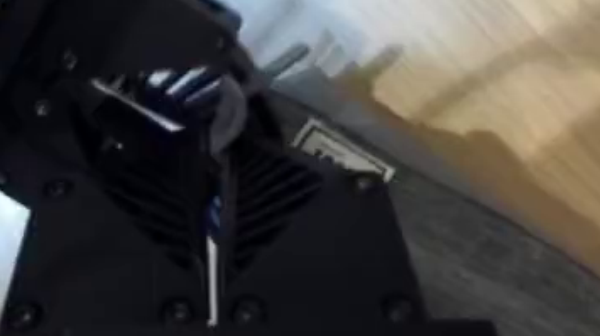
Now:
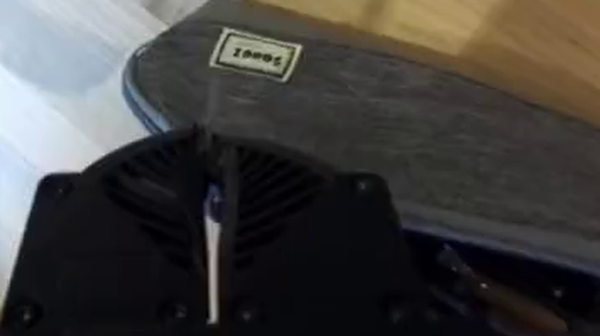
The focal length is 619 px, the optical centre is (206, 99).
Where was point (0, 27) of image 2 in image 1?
hidden
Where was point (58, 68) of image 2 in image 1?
hidden
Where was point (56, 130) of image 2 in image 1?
hidden
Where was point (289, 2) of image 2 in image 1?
[398, 105]
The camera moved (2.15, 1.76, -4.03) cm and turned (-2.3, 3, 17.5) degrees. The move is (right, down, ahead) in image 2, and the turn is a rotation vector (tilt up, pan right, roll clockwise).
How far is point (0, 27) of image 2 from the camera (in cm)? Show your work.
Match in image 1: hidden, so can't triangulate
Estimated depth ~ 39.1 cm
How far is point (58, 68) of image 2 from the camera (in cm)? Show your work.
Match in image 1: hidden, so can't triangulate
Estimated depth ~ 37.7 cm
